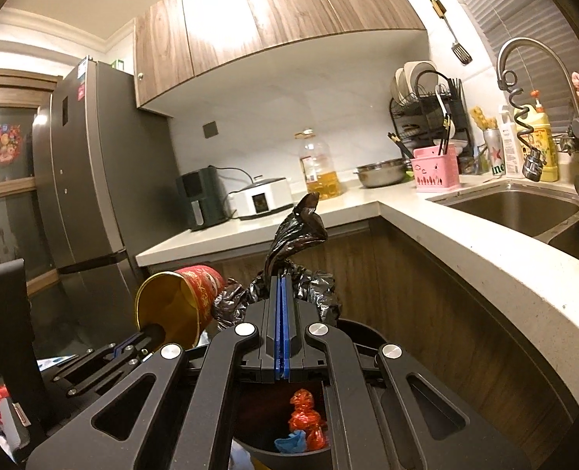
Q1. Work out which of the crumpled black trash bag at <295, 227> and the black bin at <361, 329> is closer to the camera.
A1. crumpled black trash bag

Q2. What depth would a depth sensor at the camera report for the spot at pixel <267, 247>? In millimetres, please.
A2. 805

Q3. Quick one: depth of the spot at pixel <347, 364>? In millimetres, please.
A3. 63

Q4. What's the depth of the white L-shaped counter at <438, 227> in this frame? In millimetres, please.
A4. 334

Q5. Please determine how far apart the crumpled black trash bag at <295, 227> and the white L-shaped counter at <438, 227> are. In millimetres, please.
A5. 304

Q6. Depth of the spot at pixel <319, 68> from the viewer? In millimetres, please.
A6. 1097

